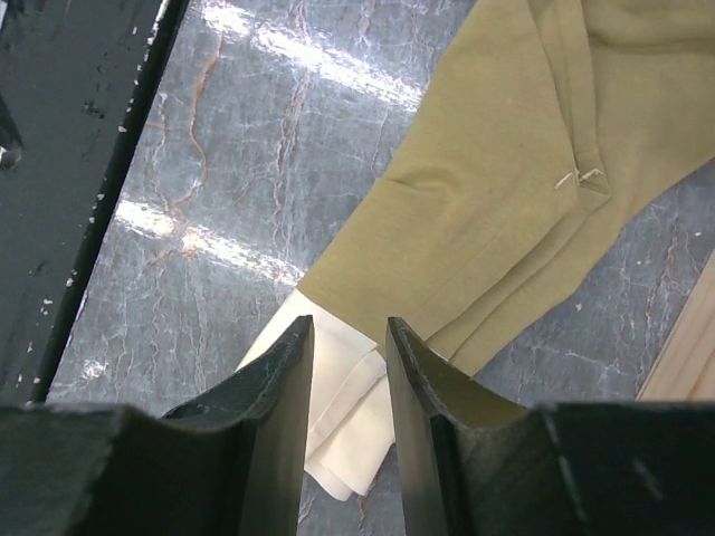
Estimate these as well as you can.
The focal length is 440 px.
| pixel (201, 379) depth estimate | 8.4 in |
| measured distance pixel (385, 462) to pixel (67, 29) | 9.8 in |
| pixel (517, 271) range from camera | 7.3 in |
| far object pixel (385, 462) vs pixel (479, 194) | Pixel (385, 462) |
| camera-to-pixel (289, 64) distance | 7.6 in |
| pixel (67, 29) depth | 7.4 in |
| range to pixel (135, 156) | 7.8 in |
